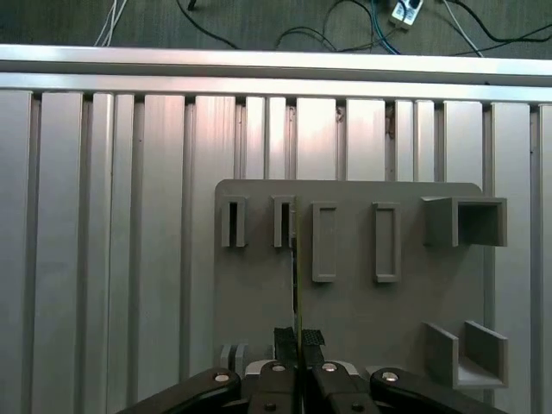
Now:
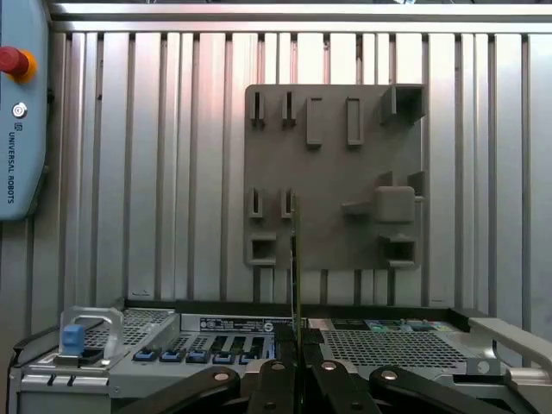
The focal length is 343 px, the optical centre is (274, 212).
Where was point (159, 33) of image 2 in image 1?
[80, 93]
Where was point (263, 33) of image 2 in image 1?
[244, 96]
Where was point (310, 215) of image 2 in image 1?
hidden
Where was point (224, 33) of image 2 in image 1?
[183, 95]
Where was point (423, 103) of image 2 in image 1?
[500, 229]
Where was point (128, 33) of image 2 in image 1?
[30, 92]
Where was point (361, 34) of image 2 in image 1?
[393, 100]
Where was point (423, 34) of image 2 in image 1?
[483, 102]
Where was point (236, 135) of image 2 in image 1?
[201, 258]
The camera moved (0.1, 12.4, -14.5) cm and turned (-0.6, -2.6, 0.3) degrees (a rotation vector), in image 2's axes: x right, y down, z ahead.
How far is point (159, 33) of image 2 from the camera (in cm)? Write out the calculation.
In image 1: (80, 93)
Lens distortion: small
Without the rotation = (80, 93) rotated by (0.6, 2.6, -0.3) degrees = (99, 93)
Parallax in x = 99 − 159 = -60 px
Pixels from centre = 99 − 274 = -175 px
Depth = (focal length × move right − pixels from centre × move ahead) / parallax = (343 × 0.1 − (-175) × (-14.5)) / (-60) = (34.3 − 2537.5) / (-60) = -2503.2 / (-60) = 41.7 cm
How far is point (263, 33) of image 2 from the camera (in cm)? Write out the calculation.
In image 1: (244, 96)
Lens distortion: small
Without the rotation = (244, 96) rotated by (0.6, 2.6, -0.3) degrees = (259, 92)
Parallax in y = 92 − 33 = 59 px
Pixels from centre = 92 − 212 = -120 px
Depth = (focal length × move down − pixels from centre × move ahead) / parallax = (343 × 12.4 − (-120) × (-14.5)) / 59 = (4253.2 − 1740) / 59 = 2513.2 / 59 = 42.6 cm
